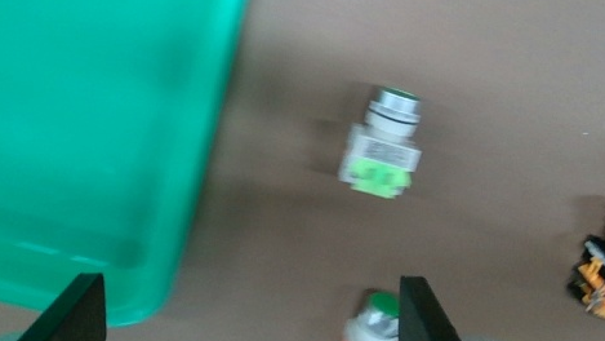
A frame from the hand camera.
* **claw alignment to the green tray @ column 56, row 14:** left by 0.132m; up by 0.100m
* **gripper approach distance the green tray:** 0.154m
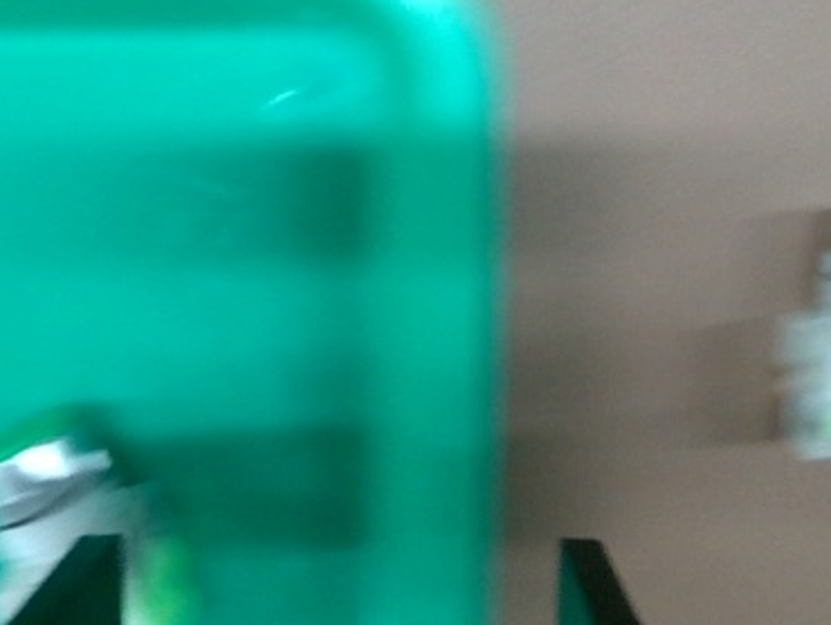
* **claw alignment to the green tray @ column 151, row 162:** left by 0.048m; up by 0.076m
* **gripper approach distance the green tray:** 0.051m
